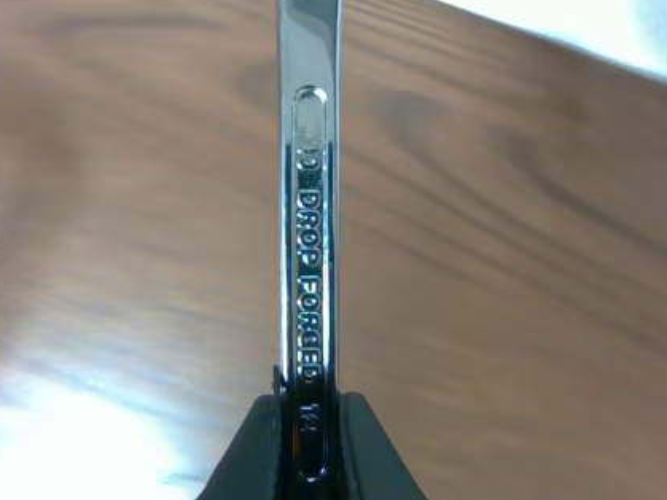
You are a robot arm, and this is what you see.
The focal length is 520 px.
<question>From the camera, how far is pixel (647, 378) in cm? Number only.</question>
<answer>30.6</answer>
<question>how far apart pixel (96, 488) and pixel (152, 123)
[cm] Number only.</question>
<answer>22.2</answer>
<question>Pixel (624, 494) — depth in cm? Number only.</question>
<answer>29.9</answer>
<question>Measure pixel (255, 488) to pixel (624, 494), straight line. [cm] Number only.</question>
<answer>31.2</answer>
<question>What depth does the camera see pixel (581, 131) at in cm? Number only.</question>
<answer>32.2</answer>
